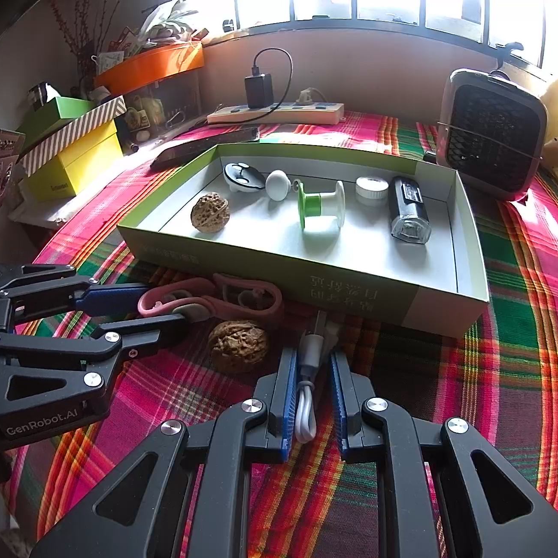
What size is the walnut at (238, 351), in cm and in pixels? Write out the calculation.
Real size ≈ 2.4 cm
Edges: (238, 320), (238, 373)
Size in pixels = 373 - 320 = 53 px
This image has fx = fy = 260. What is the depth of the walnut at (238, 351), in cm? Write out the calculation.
Distance = focal length * real size / size in pixels = 260 * 2.4 / 53 = 11.8 cm
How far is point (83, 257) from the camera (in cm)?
19.5
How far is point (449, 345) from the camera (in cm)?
12.9
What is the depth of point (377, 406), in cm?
7.7
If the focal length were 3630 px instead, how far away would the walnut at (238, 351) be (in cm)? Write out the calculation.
Distance = focal length * real size / size in pixels = 3630 * 2.4 / 53 = 164.4 cm
